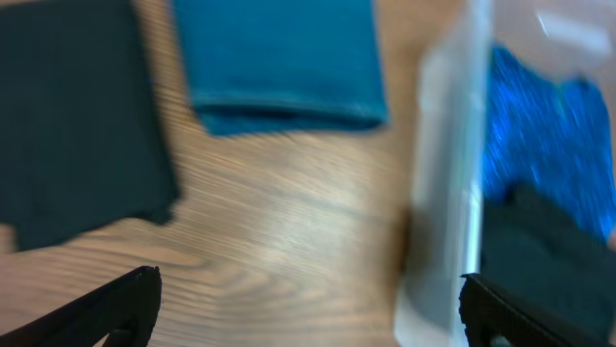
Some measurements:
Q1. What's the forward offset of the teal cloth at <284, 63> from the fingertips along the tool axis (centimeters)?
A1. 25.3

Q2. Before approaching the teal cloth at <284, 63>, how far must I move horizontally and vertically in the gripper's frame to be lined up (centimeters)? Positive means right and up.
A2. (-2.4, 3.5)

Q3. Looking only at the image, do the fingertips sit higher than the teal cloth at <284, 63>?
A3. no

